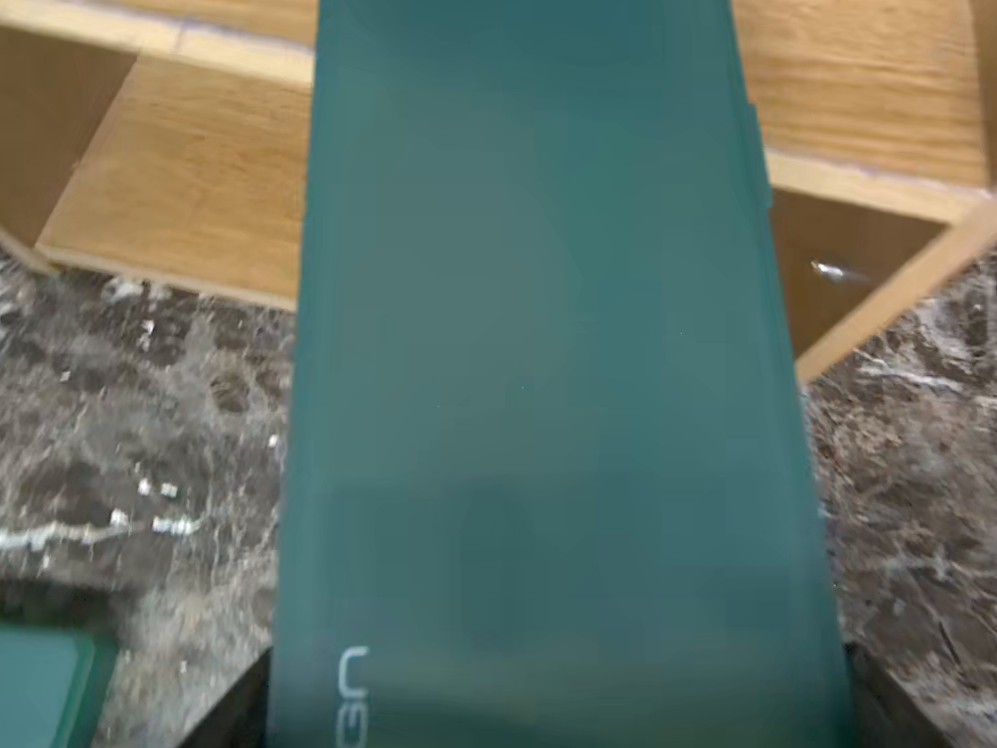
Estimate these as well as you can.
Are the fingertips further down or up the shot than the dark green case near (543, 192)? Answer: The fingertips are further down in the shot.
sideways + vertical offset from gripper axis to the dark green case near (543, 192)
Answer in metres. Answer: You'd move 0.003 metres left and 0.054 metres up.
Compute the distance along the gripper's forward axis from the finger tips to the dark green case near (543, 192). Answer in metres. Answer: About 0.034 metres along the axis.
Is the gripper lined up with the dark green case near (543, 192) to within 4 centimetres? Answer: no
